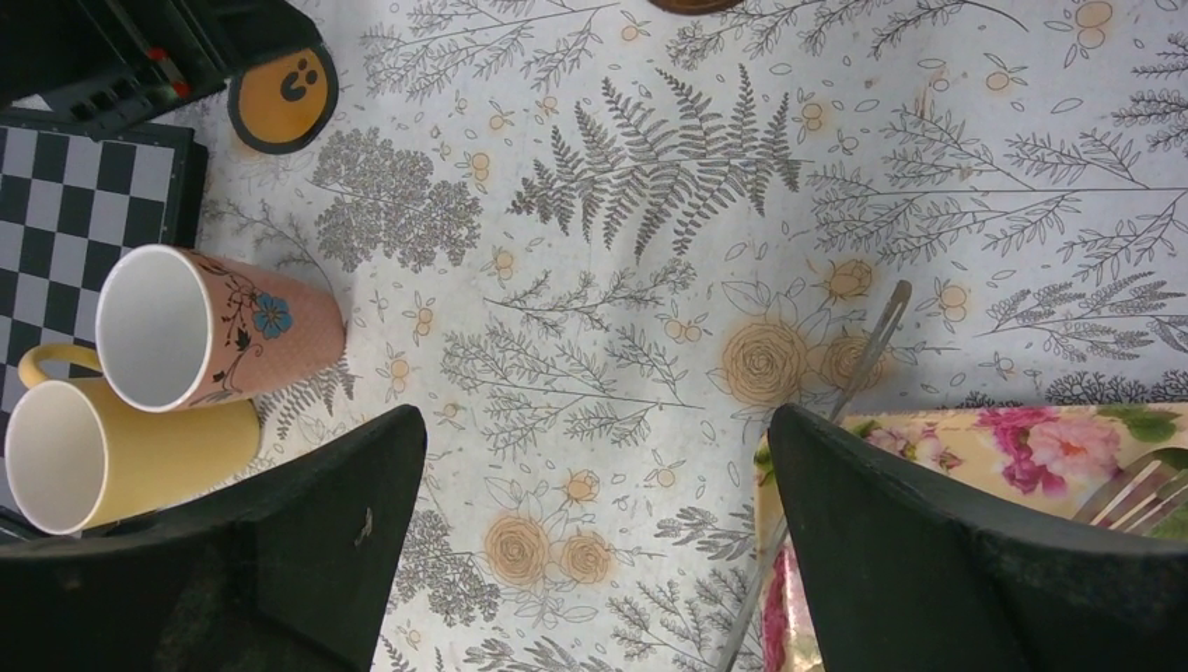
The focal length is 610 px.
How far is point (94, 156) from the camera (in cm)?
42.8
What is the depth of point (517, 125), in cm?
34.4
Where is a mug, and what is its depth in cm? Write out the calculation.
Location: (216, 329)
Endpoints: (220, 259), (220, 402)
Size in the image = 402 - 259 = 143 px
Actual size: about 7.1 cm
Distance from the camera = focal length * actual size / size in the image = 610 * 7.1 / 143 = 30.3 cm
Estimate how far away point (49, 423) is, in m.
0.331
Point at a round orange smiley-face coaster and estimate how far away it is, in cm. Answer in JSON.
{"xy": [282, 101], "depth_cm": 39.8}
